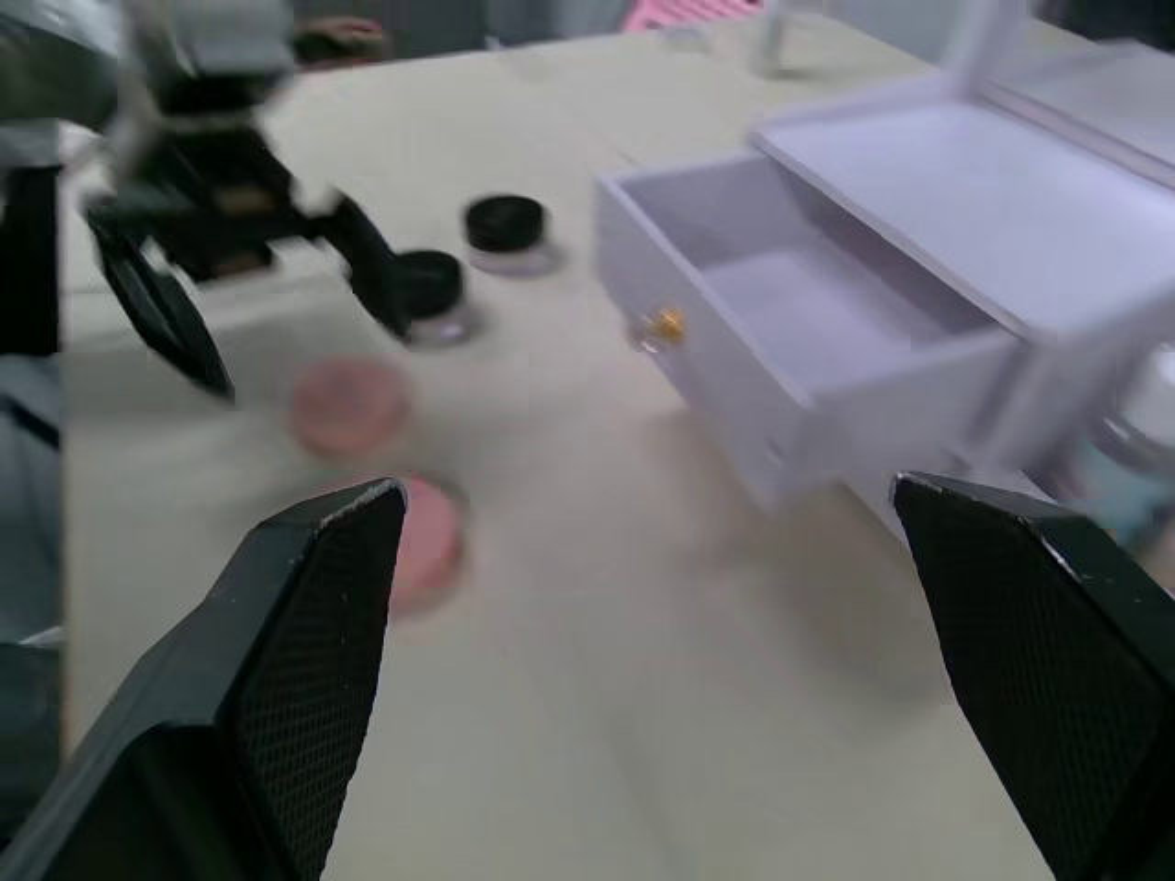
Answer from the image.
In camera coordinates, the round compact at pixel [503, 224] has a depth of forty-four centimetres.
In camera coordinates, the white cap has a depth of twenty-two centimetres.
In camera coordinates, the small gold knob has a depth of twenty-six centimetres.
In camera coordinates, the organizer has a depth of twenty-two centimetres.
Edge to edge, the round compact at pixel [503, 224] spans five centimetres.
